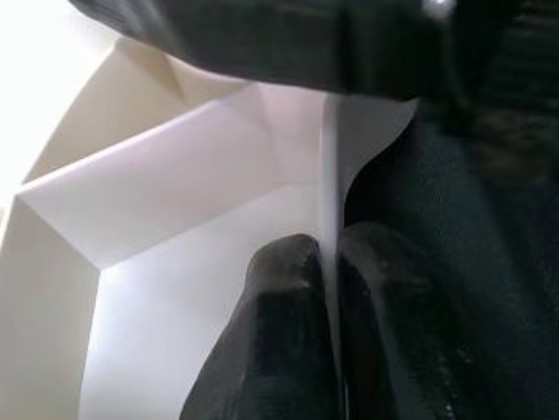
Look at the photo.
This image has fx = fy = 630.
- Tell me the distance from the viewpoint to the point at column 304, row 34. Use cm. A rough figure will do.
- About 7 centimeters
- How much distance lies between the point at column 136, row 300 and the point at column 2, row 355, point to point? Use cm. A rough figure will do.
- About 3 centimeters
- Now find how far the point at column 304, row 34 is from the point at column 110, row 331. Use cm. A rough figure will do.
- About 9 centimeters
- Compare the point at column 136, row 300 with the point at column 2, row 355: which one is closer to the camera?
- The point at column 2, row 355
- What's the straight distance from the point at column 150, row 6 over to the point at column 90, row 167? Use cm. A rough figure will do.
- About 6 centimeters
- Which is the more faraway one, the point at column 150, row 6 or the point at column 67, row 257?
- The point at column 67, row 257
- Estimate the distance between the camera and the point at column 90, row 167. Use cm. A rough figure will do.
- About 12 centimeters
